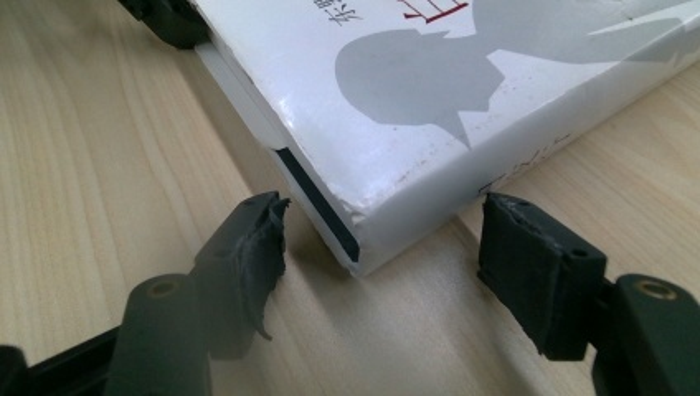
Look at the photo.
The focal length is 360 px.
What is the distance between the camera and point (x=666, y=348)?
Roughly 4.8 cm.
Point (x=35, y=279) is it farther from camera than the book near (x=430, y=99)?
Yes.
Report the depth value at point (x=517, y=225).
Point (x=517, y=225) sits about 7.4 cm away.
